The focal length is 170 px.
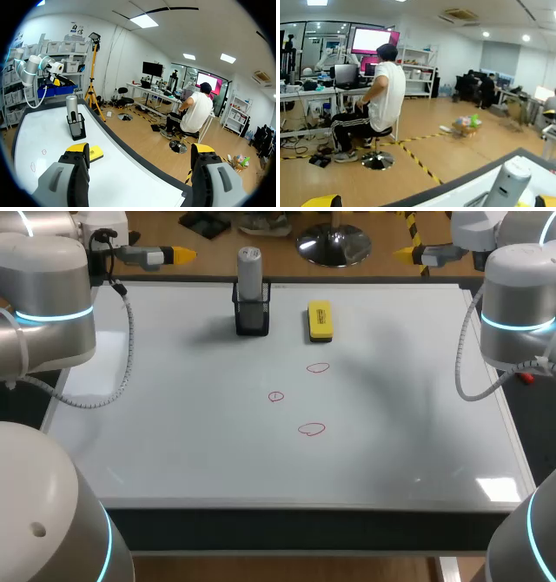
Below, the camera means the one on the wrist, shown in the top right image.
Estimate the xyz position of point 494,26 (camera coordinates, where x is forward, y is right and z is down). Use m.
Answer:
(3.815, 1.969, -2.189)

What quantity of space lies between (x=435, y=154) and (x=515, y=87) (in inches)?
160.81

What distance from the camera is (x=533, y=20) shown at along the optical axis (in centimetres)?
262.4

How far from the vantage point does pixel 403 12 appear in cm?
437.9

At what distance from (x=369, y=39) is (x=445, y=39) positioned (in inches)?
147.81

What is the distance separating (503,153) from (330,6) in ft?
18.136

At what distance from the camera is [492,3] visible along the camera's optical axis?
2.641 m

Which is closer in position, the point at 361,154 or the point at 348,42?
the point at 361,154

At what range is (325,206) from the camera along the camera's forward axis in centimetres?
7.0

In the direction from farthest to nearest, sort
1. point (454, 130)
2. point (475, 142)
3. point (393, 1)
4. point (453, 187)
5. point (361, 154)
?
point (393, 1)
point (454, 130)
point (475, 142)
point (361, 154)
point (453, 187)

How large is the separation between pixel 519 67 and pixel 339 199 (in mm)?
5623

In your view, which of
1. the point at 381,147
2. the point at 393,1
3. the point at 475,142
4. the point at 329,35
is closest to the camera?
the point at 381,147

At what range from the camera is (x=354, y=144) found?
1994 mm

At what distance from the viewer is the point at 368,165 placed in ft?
5.260

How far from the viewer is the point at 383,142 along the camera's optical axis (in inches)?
85.28

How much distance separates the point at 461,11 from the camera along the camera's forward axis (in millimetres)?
3575

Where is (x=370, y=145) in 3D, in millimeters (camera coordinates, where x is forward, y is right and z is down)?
(2037, -628, 527)

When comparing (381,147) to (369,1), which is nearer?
(381,147)

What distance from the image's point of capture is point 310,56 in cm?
426.5

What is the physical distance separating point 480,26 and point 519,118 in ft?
9.160

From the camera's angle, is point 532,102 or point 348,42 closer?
point 532,102

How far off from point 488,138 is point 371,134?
209.4 centimetres

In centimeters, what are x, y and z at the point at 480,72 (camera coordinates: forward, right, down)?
(555.8, 215.7, -116.5)
